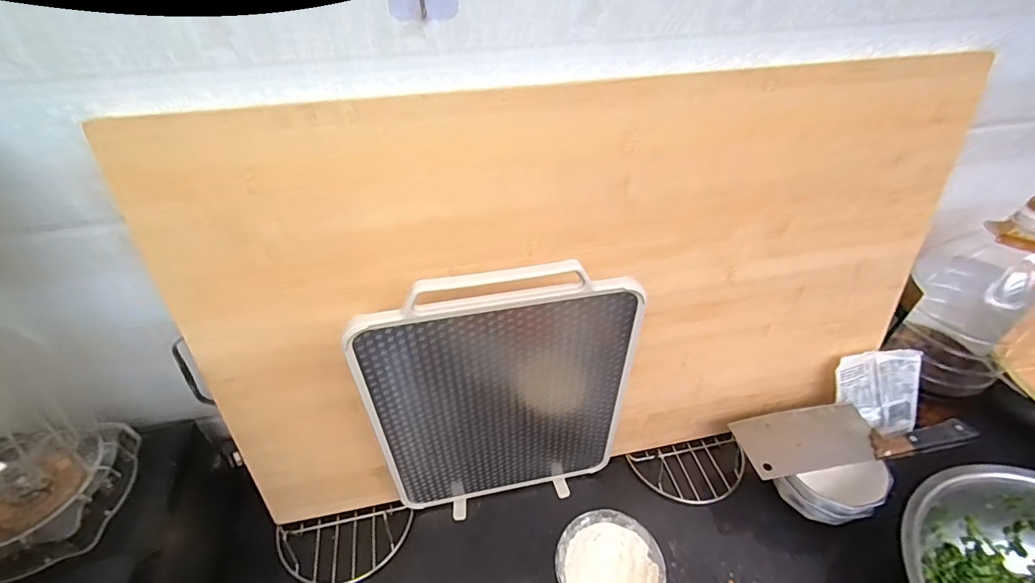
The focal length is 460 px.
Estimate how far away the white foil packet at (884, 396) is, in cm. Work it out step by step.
Edges: (835, 391), (918, 391)
Physical size ~ 11.9 cm
Apparent size = 918 - 835 = 83 px
Distance = focal length * physical size / apparent size = 460 * 11.9 / 83 = 66.0 cm
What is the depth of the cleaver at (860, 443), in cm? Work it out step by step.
Edges: (745, 456), (957, 419)
Physical size ~ 28.0 cm
Apparent size = sqrt((957 - 745)**2 + (456 - 419)**2) = 215 px
Distance = focal length * physical size / apparent size = 460 * 28.0 / 215 = 59.9 cm
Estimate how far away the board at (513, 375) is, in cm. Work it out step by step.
Edges: (342, 348), (636, 348)
Physical size ~ 33.3 cm
Apparent size = 636 - 342 = 294 px
Distance = focal length * physical size / apparent size = 460 * 33.3 / 294 = 52.1 cm
